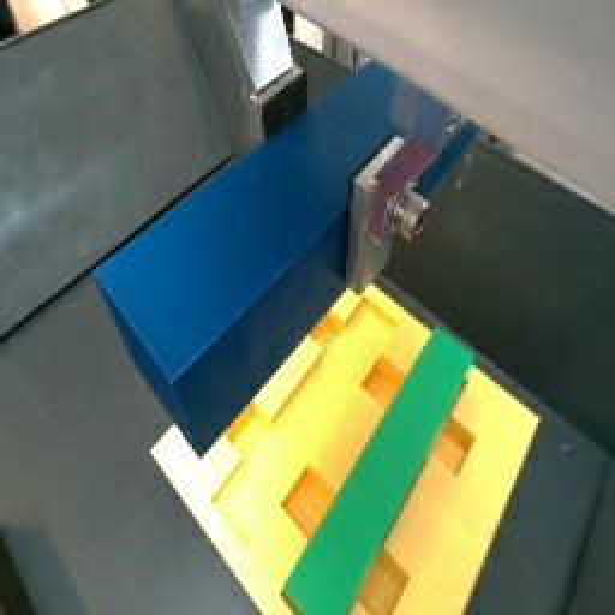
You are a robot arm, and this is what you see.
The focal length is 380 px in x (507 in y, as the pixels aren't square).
The point at <97, 551> lies at roughly 12.3 in from the camera.
Relative to the camera, the point at <510, 584> sits at a depth of 11.8 in.
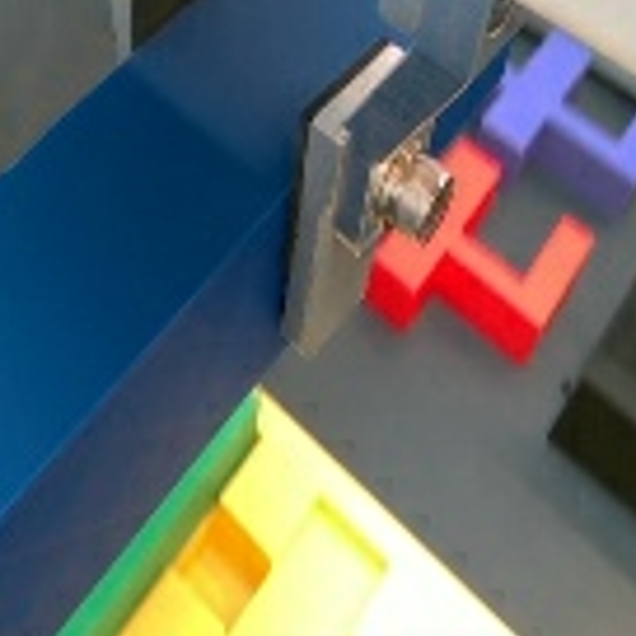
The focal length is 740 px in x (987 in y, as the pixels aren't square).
The point at <166, 180> lies at roughly 5.1 in from the camera.
Relative to the camera, the point at <203, 418> sits at a depth of 5.6 in.
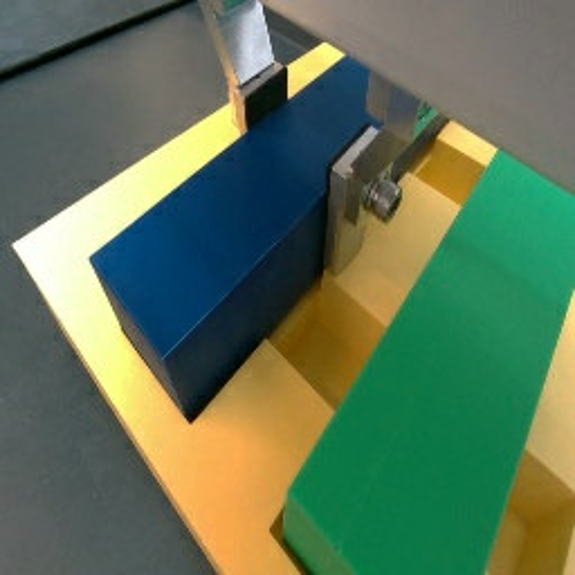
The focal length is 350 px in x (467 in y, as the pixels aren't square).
The point at <205, 281> lies at roughly 3.8 in from the camera.
Relative to the camera, the point at <196, 499> sits at a depth of 3.8 in.
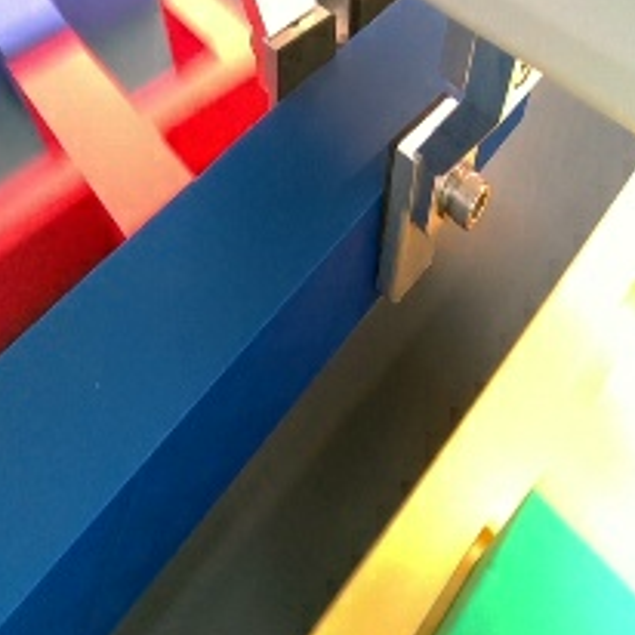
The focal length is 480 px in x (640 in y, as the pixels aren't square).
The point at <442, 177> lies at roughly 4.6 in from the camera.
Relative to the camera, the point at <411, 272> sits at a depth of 5.5 in.
